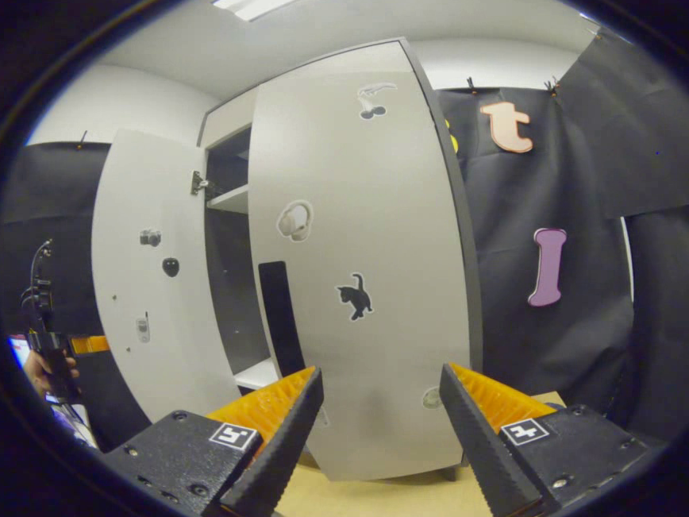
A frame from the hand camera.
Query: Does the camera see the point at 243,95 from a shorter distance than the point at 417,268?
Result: no
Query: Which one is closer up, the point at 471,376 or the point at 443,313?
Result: the point at 471,376
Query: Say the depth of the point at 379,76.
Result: 31.6 centimetres
